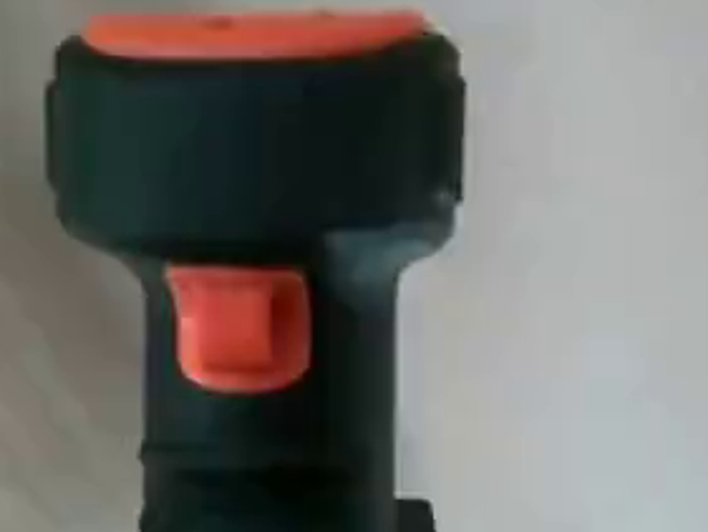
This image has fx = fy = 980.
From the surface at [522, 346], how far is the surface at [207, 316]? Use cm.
About 31.3 centimeters
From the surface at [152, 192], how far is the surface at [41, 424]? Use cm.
About 34.4 centimeters
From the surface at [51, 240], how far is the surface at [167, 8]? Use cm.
About 10.5 centimeters
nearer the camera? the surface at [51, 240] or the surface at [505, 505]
The surface at [51, 240]
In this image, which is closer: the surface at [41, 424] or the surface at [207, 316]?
The surface at [207, 316]
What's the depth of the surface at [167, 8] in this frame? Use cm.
About 29.4 centimeters
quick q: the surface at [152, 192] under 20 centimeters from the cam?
Yes
